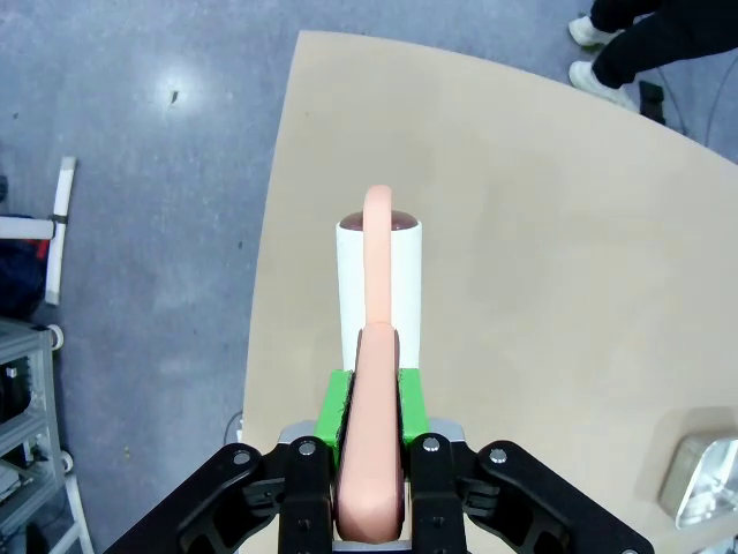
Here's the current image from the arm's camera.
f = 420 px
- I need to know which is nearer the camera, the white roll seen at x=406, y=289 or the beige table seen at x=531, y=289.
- The white roll
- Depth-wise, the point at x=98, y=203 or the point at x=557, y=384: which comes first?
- The point at x=557, y=384
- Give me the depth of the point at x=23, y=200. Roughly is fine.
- 1099 millimeters
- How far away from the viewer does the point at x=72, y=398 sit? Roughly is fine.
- 1173 millimeters
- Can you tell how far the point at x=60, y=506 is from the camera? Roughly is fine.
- 1184 millimeters
